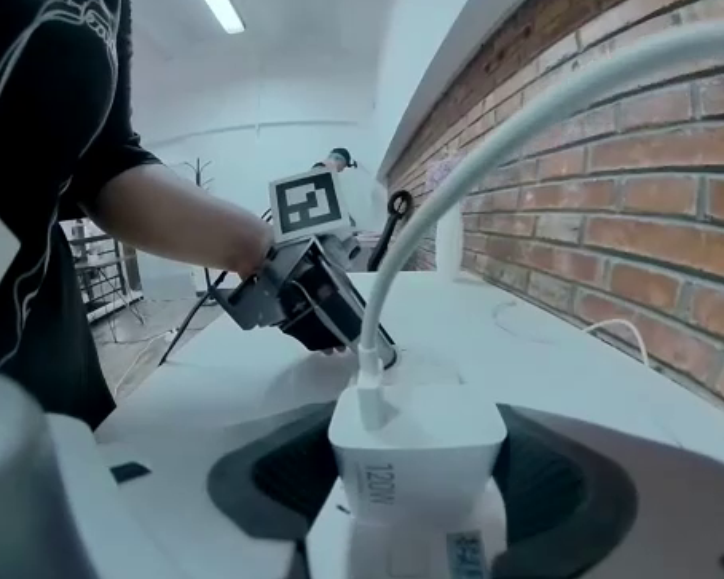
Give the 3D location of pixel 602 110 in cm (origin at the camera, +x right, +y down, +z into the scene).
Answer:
(34.7, -27.8, 19.8)

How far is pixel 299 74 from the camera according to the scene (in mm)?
2337

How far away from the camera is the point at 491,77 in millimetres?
474

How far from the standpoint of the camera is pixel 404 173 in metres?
1.706

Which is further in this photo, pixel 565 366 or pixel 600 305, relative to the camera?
pixel 600 305

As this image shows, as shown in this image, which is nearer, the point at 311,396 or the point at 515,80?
the point at 311,396

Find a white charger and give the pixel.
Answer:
[412, 479]

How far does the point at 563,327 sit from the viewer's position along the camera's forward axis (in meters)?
0.303

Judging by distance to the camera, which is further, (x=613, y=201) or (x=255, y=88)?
(x=255, y=88)

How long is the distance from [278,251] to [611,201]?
43.1 cm

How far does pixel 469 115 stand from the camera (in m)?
0.637

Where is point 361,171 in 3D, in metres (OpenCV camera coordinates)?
(-0.042, -1.390, 2.688)

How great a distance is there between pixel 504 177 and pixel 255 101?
3.213m

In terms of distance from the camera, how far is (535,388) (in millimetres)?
197

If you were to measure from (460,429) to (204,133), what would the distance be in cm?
368.4

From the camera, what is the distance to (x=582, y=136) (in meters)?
0.248

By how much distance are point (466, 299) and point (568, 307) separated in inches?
8.11

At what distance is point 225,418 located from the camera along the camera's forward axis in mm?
192
